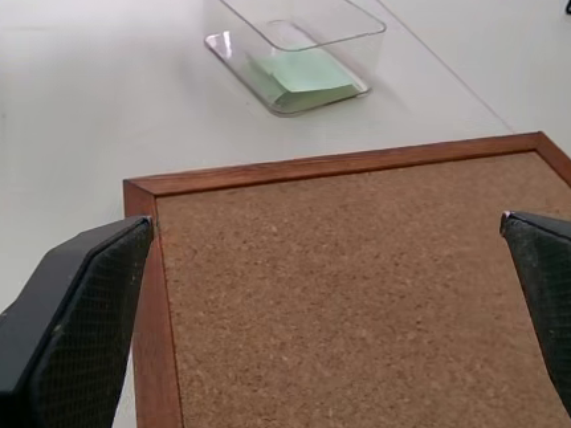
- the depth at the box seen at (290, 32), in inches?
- Looks like 18.8 inches.
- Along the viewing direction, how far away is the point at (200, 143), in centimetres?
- It's about 36.2 centimetres away.
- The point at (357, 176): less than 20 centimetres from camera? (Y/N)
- N
